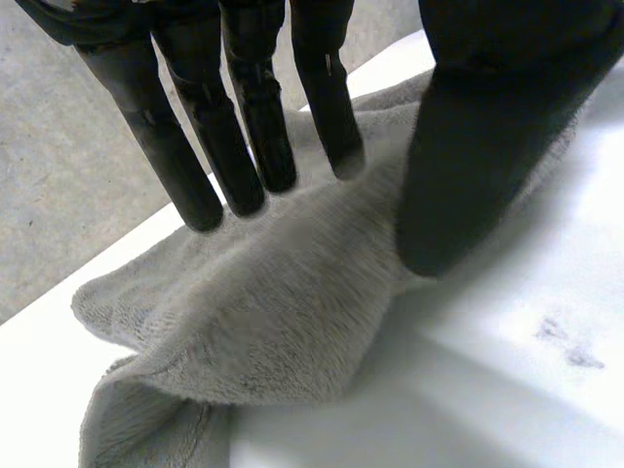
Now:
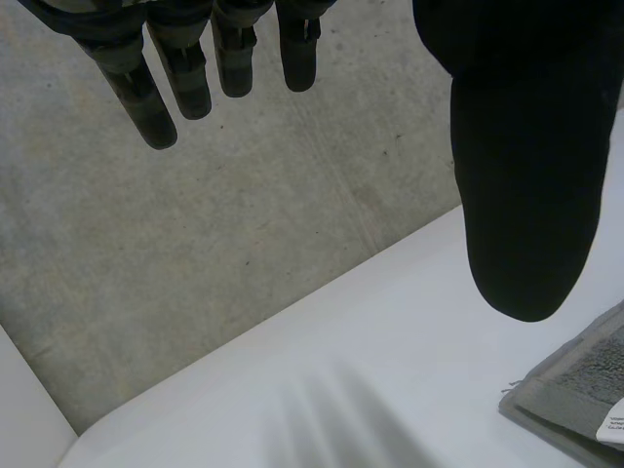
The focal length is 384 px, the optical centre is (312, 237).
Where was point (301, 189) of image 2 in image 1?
[81, 137]
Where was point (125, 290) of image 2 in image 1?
out of view
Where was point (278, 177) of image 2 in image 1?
[49, 125]
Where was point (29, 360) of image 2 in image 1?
out of view
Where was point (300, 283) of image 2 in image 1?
[100, 235]
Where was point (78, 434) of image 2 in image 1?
out of view
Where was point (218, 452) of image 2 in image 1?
out of view
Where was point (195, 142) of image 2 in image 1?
out of view
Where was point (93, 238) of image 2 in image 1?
out of view
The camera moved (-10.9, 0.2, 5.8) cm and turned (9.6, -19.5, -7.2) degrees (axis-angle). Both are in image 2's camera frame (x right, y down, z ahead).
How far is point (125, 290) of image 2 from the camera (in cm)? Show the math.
In image 1: out of view, so can't triangulate
Depth by eye ≈ 60.9 cm
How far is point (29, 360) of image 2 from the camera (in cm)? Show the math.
In image 1: out of view, so can't triangulate
Depth by eye ≈ 58.3 cm
